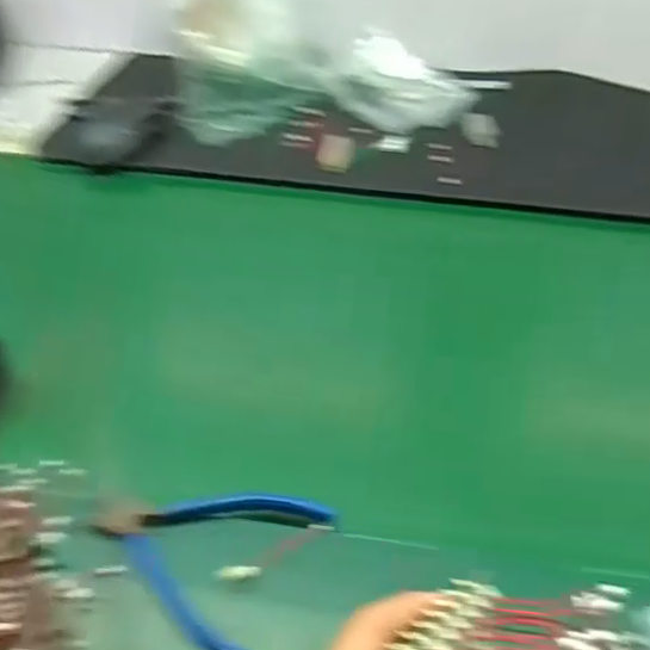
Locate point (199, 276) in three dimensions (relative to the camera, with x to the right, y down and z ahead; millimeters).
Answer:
(-178, -69, 1006)

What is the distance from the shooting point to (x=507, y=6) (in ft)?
3.279

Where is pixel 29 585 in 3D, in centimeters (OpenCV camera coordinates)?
(-16.2, 14.3, 38.6)

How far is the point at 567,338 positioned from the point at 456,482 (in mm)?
250

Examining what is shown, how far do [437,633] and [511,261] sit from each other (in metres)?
0.775

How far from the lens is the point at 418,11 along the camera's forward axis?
1.015 metres

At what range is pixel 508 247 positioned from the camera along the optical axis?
3.300 feet

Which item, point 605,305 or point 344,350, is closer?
point 605,305

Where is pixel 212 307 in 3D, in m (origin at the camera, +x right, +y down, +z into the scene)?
(-0.161, -0.026, 1.014)

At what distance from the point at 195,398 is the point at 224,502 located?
586 mm

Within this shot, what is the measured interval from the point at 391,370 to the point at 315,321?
0.134m

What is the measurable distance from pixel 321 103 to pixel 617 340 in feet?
1.582

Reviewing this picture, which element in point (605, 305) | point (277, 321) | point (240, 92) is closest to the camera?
point (240, 92)

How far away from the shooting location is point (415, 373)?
1.033 metres

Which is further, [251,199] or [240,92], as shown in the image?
[251,199]

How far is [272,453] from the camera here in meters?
1.006

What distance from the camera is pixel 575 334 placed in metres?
0.949

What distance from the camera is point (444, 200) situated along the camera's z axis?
3.327ft

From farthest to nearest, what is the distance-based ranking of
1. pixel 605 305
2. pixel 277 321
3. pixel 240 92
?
pixel 277 321 > pixel 605 305 > pixel 240 92

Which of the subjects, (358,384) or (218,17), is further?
(358,384)

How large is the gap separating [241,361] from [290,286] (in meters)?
0.133

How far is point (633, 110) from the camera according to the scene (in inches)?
36.77

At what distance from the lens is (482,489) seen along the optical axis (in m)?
0.966
